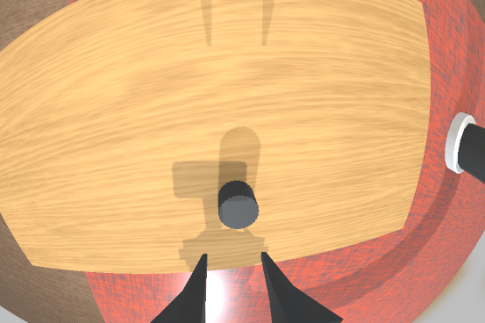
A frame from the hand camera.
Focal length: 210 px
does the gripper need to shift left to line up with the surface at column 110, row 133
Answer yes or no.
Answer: yes
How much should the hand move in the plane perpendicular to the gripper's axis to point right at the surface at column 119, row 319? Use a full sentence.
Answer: To line the gripper up with the surface at column 119, row 319, it should move 7.3 inches to the left and 10.1 inches down.
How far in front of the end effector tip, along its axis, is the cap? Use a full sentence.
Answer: The approach-axis offset between the TCP and the cap is 1.7 inches.
